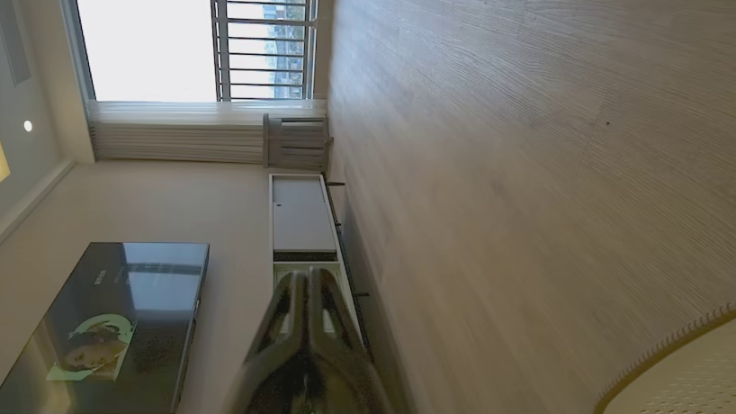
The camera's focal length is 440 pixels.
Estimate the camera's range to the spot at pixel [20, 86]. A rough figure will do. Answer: approximately 318 centimetres
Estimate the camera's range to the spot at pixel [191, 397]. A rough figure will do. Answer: approximately 183 centimetres
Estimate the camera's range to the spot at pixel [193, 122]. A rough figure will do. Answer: approximately 370 centimetres
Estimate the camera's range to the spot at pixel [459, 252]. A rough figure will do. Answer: approximately 128 centimetres
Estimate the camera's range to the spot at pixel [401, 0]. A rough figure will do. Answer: approximately 179 centimetres
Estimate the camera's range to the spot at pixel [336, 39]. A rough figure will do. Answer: approximately 344 centimetres
